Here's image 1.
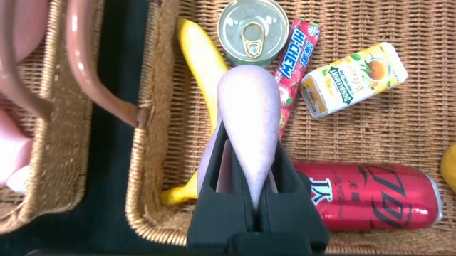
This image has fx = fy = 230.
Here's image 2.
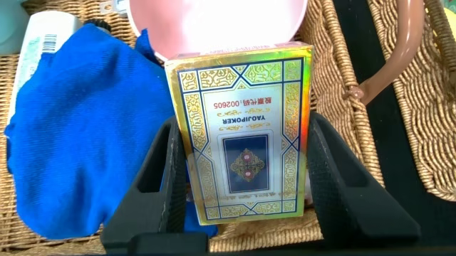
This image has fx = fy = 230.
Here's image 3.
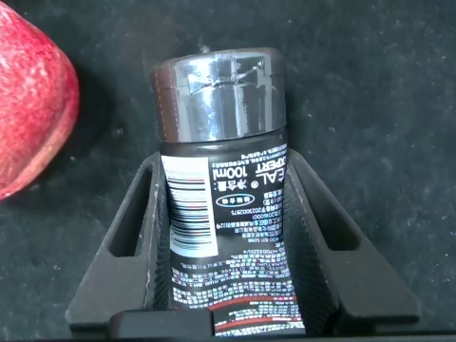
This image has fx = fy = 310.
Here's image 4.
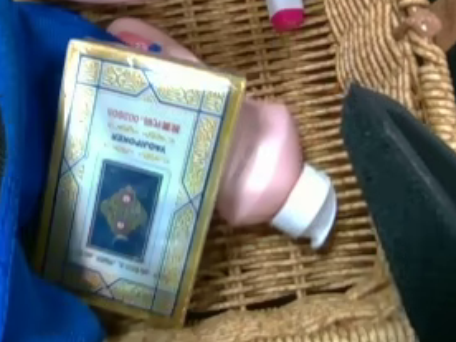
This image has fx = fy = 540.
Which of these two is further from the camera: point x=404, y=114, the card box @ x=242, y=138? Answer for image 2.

point x=404, y=114

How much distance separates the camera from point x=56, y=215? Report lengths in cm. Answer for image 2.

14.0 centimetres

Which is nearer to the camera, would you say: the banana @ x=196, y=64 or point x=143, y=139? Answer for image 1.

point x=143, y=139

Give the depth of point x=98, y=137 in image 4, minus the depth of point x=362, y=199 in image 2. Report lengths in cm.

10.2 centimetres

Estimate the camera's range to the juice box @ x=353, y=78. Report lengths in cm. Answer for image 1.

20.2 centimetres

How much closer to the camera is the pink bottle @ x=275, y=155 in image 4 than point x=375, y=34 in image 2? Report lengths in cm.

5.6 centimetres

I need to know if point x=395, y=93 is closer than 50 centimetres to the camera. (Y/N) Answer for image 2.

Y

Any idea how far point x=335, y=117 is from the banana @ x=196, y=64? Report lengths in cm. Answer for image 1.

15.3 centimetres

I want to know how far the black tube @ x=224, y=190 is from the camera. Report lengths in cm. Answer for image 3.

10.2 centimetres

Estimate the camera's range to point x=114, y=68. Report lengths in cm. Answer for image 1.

25.0 centimetres

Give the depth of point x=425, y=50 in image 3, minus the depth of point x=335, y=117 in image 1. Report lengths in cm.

-9.1 centimetres

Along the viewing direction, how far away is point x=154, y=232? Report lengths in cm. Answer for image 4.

17.8 centimetres

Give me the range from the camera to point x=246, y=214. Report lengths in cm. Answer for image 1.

6.9 centimetres

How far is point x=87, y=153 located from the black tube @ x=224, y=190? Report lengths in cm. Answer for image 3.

6.9 centimetres

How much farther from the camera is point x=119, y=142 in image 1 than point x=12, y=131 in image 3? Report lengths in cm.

16.4 centimetres

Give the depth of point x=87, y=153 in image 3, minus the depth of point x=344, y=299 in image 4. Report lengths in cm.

-8.9 centimetres

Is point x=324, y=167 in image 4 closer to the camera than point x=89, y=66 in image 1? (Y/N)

N

